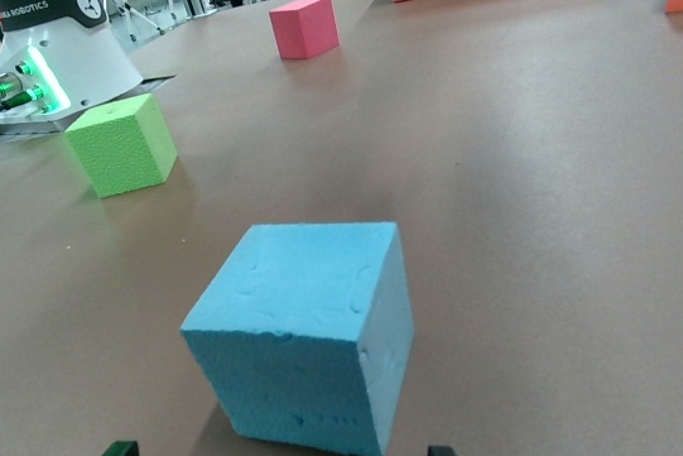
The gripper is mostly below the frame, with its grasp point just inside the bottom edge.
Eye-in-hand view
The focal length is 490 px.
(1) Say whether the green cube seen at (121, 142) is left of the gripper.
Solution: yes
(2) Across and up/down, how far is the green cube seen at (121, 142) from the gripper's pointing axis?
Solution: 14.8 centimeters left, 14.2 centimeters up.
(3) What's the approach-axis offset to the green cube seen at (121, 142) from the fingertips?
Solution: Roughly 25.0 centimeters.
